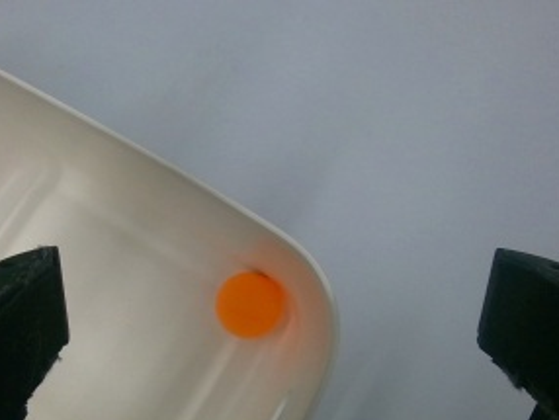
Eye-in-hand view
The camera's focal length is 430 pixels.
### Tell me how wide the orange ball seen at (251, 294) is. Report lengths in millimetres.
about 43 millimetres

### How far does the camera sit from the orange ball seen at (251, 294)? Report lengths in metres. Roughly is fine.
about 0.27 metres

